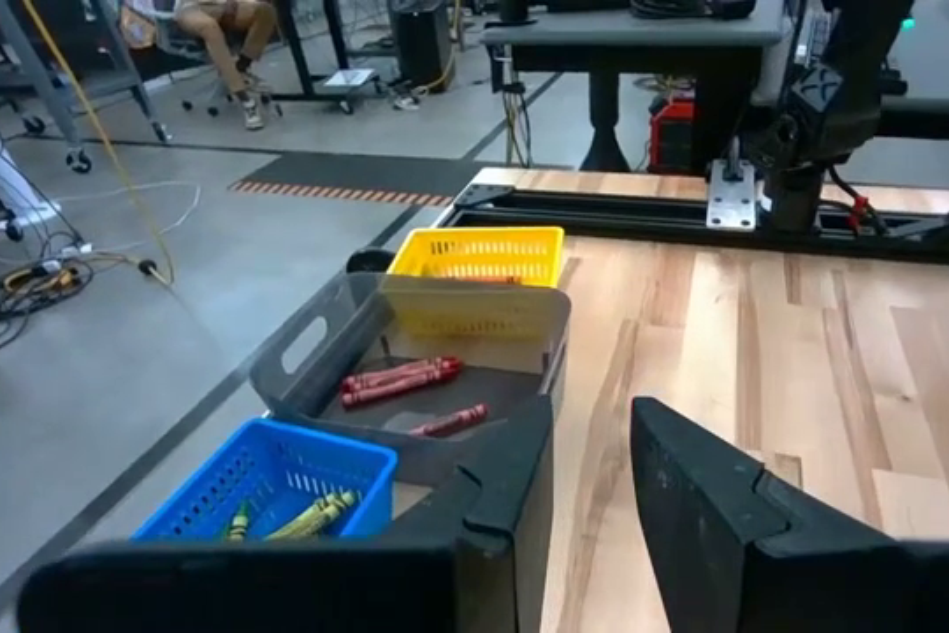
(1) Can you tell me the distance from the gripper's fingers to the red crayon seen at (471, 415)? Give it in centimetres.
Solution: 32.5cm.
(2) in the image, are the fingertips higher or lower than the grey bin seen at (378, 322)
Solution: Lower.
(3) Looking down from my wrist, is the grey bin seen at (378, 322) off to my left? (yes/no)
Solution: Yes.
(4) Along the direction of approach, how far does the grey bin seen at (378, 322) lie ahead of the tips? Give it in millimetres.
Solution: 369mm.
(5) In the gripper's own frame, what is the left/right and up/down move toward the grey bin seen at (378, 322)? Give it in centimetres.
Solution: Left: 15.3cm, down: 11.5cm.
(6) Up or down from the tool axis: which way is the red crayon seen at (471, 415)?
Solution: Down.
